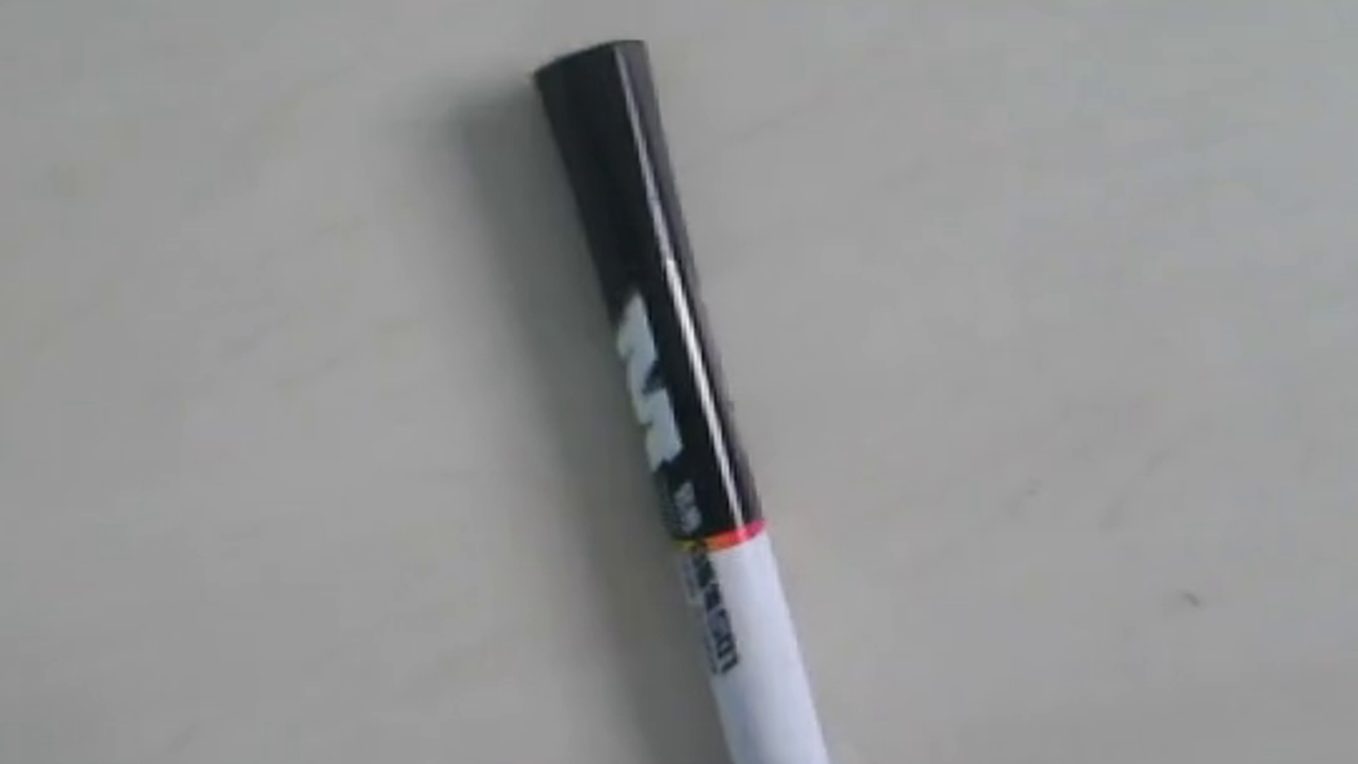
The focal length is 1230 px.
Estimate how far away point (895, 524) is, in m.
0.203
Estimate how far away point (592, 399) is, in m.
0.198
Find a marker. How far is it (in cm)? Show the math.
Position in the image: (597, 93)
Edge pixels: (648, 456), (735, 434)
Size in pixels = sqrt((735 - 648)^2 + (456 - 434)^2) = 90 px
True size ≈ 1.4 cm
Distance = focal length * true size / size in pixels = 1230 * 1.4 / 90 = 19.1 cm
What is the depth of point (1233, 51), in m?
0.190
